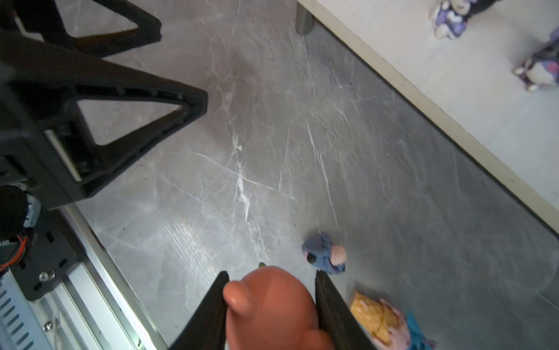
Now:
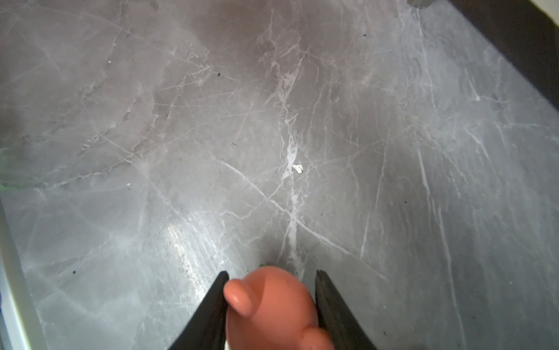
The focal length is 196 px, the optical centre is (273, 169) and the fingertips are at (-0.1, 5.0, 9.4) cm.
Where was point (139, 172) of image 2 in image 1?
[149, 168]
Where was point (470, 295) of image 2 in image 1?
[338, 197]
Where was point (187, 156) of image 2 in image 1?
[175, 153]
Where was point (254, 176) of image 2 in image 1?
[215, 157]
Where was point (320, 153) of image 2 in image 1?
[251, 137]
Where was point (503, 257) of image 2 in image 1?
[356, 174]
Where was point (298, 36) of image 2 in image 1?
[230, 67]
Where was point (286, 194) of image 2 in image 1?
[234, 164]
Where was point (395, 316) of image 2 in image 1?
[299, 215]
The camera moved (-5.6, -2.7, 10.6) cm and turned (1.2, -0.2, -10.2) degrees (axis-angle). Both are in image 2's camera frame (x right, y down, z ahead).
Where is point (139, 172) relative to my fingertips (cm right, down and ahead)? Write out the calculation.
Same point in image 1: (149, 168)
Lens distortion: small
With the camera's turn undone = (149, 168) rotated by (-1.2, 0.2, 10.2) degrees = (152, 150)
Parallax in y = 150 - 172 = -22 px
Pixels from centre = 150 - 169 = -19 px
Depth = (focal length × move down - pixels from centre × move ahead) / parallax = (196 × (-2.7) - (-19) × 10.6) / (-22) = (-529.2 - (-201.4)) / (-22) = -327.8 / (-22) = 14.9 cm
Right of the camera = (x - centre x) × depth / focal length = (139 - 273) × 14.9 / 196 = -10.2 cm
Down from the camera = (y - centre y) × depth / focal length = (172 - 169) × 14.9 / 196 = 0.2 cm
Offset = (right, down, depth) - fingertips = (-10.2, 0.2, 14.9) - (-0.1, 5.0, 9.4) = (-10.1, -4.8, 5.5) cm
Between the fingers? no
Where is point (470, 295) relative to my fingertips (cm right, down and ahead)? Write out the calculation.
Same point in image 1: (338, 197)
Lens distortion: small
With the camera's turn undone = (338, 197) rotated by (-1.2, 0.2, 10.2) degrees = (333, 212)
Parallax in x = 333 - 470 = -137 px
Pixels from centre = 333 - 273 = 60 px
Depth = (focal length × move right - pixels from centre × move ahead) / parallax = (196 × (-5.6) - 60 × 10.6) / (-137) = (-1097.6 - 636) / (-137) = -1733.6 / (-137) = 12.7 cm
Right of the camera ≈ 12.8 cm
Down from the camera ≈ 7.6 cm
Offset = (right, down, depth) - fingertips = (12.8, 7.6, 12.7) - (-0.1, 5.0, 9.4) = (12.9, 2.6, 3.3) cm
Between the fingers? no
